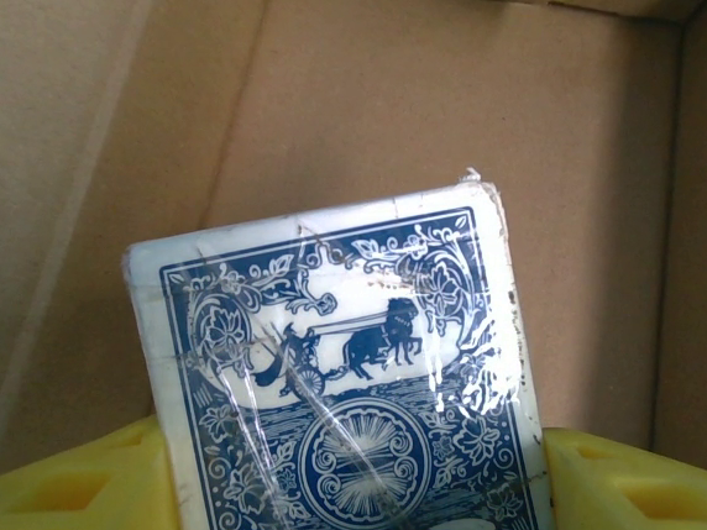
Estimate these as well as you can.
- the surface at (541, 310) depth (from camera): 16 centimeters.
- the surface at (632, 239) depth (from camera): 16 centimeters.
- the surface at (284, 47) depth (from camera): 19 centimeters.
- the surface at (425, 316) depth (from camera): 8 centimeters.
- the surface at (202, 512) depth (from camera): 8 centimeters.
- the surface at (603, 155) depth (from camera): 17 centimeters.
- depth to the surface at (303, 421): 8 centimeters.
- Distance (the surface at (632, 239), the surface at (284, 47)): 15 centimeters.
